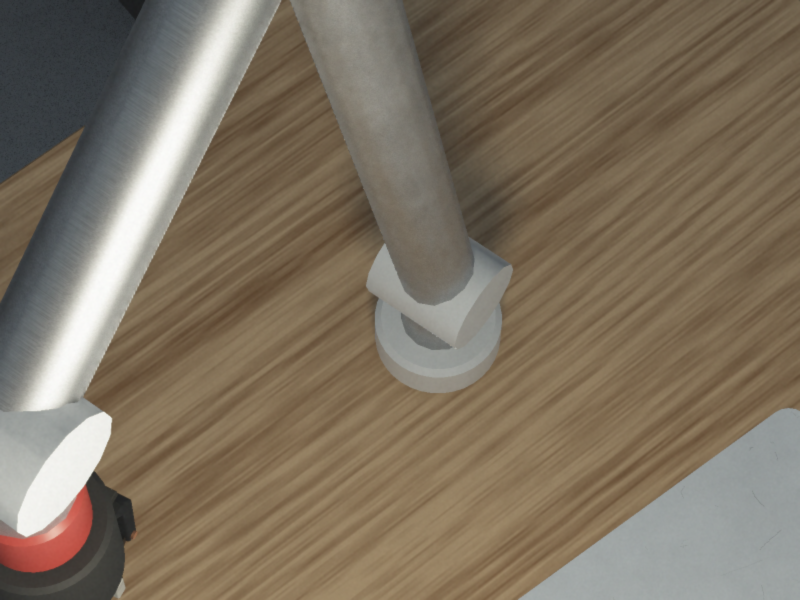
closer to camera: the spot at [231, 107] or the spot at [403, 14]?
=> spot at [403, 14]
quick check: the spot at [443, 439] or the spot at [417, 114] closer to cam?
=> spot at [417, 114]
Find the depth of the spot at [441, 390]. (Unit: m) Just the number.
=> 1.6
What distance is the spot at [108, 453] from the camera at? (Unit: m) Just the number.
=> 1.6
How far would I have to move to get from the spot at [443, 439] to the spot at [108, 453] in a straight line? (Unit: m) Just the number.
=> 0.2
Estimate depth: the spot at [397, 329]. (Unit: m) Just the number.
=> 1.6
